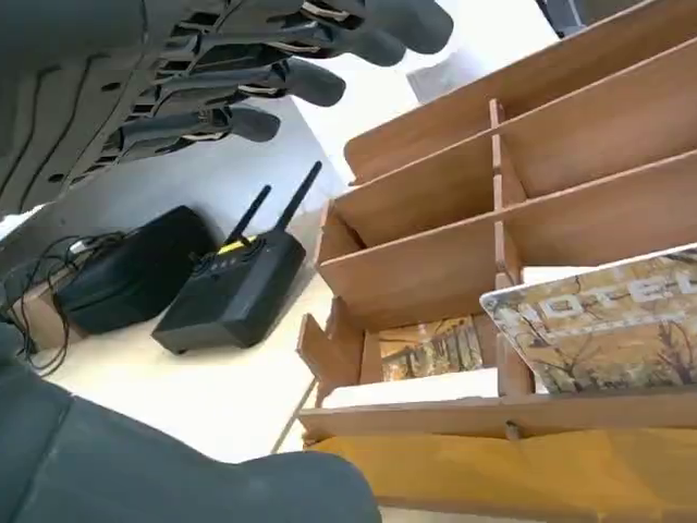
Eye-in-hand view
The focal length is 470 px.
Operator: camera to point (670, 398) distance pls
A rough figure will do. Tell me briefly.
Robot: Roughly 12cm.
Operator: Could you estimate how far point (463, 458) is from the camera? A rough figure will do. Tell me briefly.
Robot: Point (463, 458) sits about 17cm away.
Operator: If you stretched a string from point (670, 398) straight to point (576, 251), how long would it be? A rough figure will do. Tell me briefly.
Robot: approx 8cm
